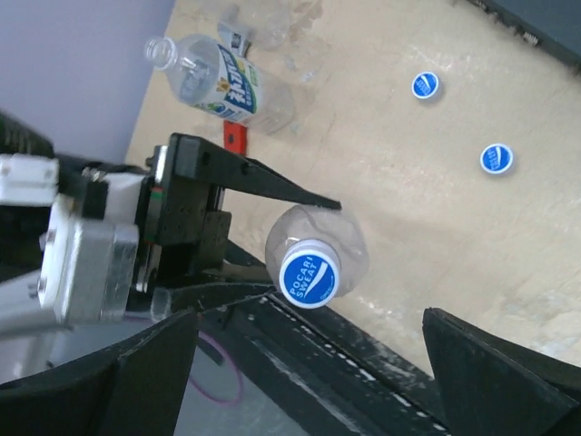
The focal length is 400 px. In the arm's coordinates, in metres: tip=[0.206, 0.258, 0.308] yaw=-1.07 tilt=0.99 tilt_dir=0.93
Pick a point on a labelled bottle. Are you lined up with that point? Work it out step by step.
Labelled bottle: at (316, 253)
Where the gripper would land if lowered straight down: (467, 291)
Error right in the picture: about -0.021 m
Error up in the picture: about 0.026 m
Picture right, in the arm's axes = (cos(yaw), sin(yaw)) = (cos(-1.07), sin(-1.07)) = (0.480, -0.877)
Picture up, in the arm's axes = (-sin(yaw), cos(yaw)) = (0.877, 0.480)
Move = error right * picture right + error up * picture up = -0.021 * (0.480, -0.877) + 0.026 * (0.877, 0.480) = (0.013, 0.031) m
New position = tip + move = (0.206, 0.258) + (0.013, 0.031) = (0.219, 0.289) m
Distance to move = sqrt(0.013^2 + 0.031^2) = 0.034 m
Lined up (within 0.02 m)? 0.034 >= 0.02, so no
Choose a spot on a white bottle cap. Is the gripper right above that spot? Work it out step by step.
White bottle cap: at (310, 276)
Where the gripper would land if lowered straight down: (467, 291)
Error right in the picture: about -0.024 m
Error up in the picture: about 0.015 m
Picture right, in the arm's axes = (cos(yaw), sin(yaw)) = (cos(-1.07), sin(-1.07)) = (0.480, -0.877)
Picture up, in the arm's axes = (-sin(yaw), cos(yaw)) = (0.877, 0.480)
Move = error right * picture right + error up * picture up = -0.024 * (0.480, -0.877) + 0.015 * (0.877, 0.480) = (0.002, 0.028) m
New position = tip + move = (0.206, 0.258) + (0.002, 0.028) = (0.208, 0.286) m
Distance to move = sqrt(0.002^2 + 0.028^2) = 0.028 m
Lined up (within 0.02 m)? 0.028 >= 0.02, so no
